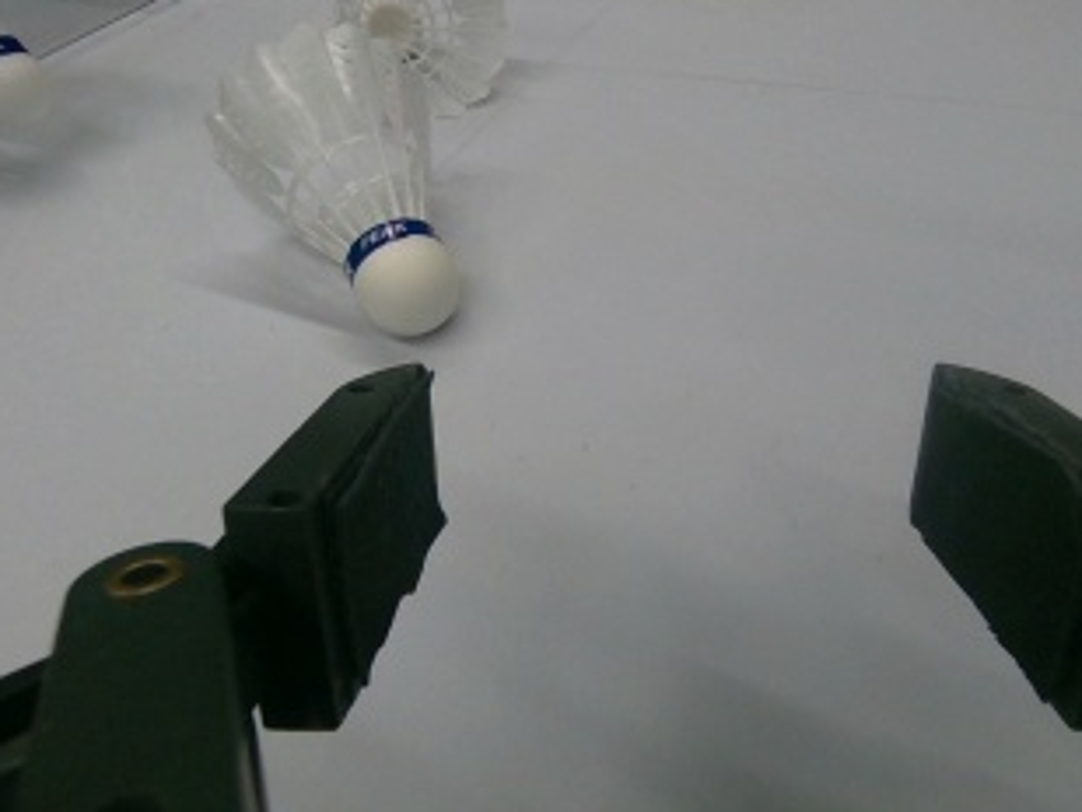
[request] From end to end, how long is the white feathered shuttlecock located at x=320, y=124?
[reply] My estimate is 71mm.
